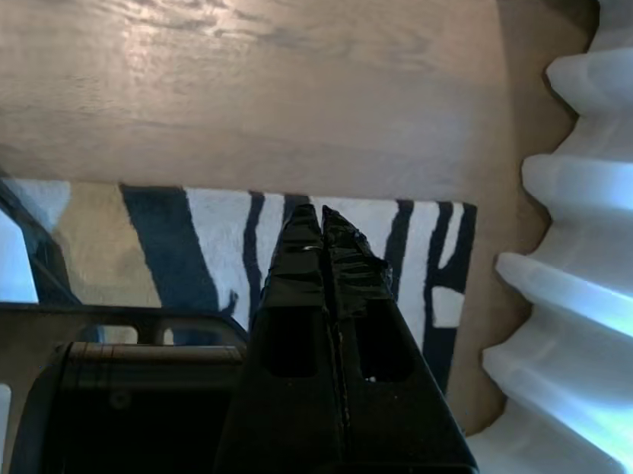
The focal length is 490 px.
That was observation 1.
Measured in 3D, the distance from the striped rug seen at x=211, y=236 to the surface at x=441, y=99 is four hundred fifty-one millimetres.
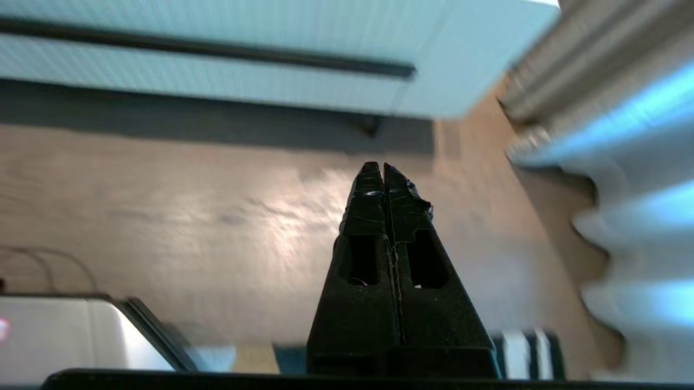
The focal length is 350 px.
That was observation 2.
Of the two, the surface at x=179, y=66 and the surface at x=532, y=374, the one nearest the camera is the surface at x=179, y=66.
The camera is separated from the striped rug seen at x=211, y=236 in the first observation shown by six hundred ninety-nine millimetres.
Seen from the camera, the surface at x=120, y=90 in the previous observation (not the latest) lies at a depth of six hundred seventy-three millimetres.
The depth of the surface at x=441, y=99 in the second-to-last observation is eight hundred forty-four millimetres.
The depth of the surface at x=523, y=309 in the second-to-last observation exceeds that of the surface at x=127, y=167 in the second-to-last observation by two hundred thirty-seven millimetres.
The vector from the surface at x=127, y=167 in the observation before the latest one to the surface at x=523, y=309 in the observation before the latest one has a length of seven hundred three millimetres.
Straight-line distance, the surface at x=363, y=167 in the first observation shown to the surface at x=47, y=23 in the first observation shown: four hundred eighty-five millimetres.
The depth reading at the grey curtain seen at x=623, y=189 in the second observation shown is seven hundred fifty-four millimetres.
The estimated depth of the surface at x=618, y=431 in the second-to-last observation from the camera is six hundred ninety-two millimetres.
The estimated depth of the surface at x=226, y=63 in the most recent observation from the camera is five hundred thirty-eight millimetres.
